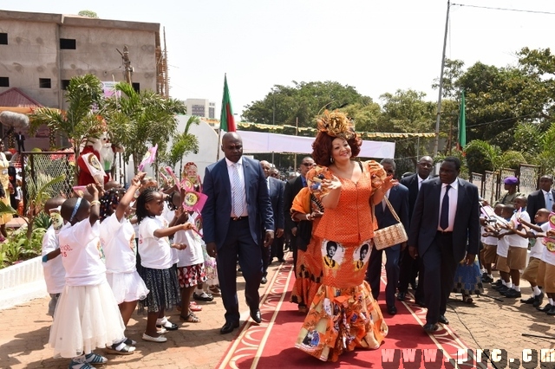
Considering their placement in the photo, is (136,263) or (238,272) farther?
(238,272)

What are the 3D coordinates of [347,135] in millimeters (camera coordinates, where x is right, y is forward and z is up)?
(640, 4684, 449)

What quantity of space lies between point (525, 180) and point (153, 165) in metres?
11.8

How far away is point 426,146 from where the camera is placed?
40.0 metres

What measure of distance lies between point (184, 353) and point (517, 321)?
429 centimetres

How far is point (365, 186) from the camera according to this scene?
464 centimetres

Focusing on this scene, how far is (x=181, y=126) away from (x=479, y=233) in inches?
717

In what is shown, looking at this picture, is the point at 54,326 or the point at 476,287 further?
the point at 476,287

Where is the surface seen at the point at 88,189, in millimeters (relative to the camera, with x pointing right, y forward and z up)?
(-1626, 4383, -41)

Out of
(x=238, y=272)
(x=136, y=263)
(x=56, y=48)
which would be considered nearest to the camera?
(x=136, y=263)

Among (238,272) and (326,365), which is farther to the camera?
(238,272)

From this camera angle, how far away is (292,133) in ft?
157

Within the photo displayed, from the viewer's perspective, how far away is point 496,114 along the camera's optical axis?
28078 millimetres

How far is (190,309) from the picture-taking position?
6.48 meters

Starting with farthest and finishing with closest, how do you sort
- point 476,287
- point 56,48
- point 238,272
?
point 56,48
point 238,272
point 476,287

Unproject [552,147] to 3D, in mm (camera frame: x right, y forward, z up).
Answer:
(6565, 12180, 879)

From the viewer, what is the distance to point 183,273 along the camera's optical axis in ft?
19.6

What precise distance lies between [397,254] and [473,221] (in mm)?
1247

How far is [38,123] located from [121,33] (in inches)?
682

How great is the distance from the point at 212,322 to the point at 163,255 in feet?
4.17

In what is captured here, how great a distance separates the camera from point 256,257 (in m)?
5.55

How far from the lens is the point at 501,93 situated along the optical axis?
93.9 ft

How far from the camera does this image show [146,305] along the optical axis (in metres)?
5.16
